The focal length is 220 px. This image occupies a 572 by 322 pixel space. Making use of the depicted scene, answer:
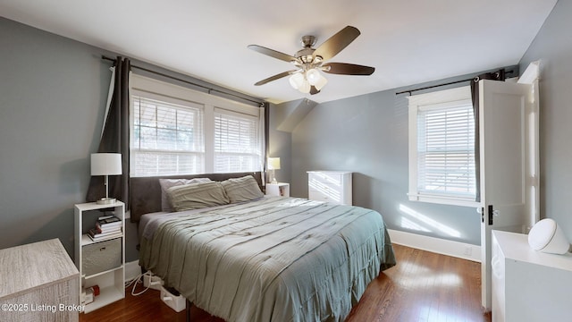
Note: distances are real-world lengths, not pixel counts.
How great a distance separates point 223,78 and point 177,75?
61 centimetres

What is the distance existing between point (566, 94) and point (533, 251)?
1.07 m

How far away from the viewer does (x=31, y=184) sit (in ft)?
6.38

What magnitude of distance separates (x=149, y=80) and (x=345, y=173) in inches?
125

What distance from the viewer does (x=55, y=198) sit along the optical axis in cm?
206

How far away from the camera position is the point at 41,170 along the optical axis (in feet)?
6.54

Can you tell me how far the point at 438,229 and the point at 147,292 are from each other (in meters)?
3.77

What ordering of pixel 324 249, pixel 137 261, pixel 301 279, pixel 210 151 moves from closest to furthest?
pixel 301 279 → pixel 324 249 → pixel 137 261 → pixel 210 151

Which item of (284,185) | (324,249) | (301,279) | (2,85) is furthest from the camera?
(284,185)

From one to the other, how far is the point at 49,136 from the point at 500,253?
3743 millimetres

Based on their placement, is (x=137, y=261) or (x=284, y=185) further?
(x=284, y=185)

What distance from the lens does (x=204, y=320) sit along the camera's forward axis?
1.80 m

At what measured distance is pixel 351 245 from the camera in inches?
71.1

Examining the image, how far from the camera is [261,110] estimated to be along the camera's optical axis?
4.18 metres

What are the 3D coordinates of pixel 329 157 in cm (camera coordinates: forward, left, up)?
(433, -86, 6)

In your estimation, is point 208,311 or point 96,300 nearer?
point 208,311

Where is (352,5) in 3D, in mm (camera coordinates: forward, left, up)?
(1643, -502, 1170)

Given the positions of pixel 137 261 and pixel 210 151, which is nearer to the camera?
pixel 137 261

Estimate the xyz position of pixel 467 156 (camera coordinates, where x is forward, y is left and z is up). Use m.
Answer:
(2.97, -2.49, 0.05)

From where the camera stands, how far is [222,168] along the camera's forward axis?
11.8 ft

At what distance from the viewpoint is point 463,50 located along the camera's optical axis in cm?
232

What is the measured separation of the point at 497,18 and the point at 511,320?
218 centimetres

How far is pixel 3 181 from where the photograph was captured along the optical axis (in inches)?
71.9
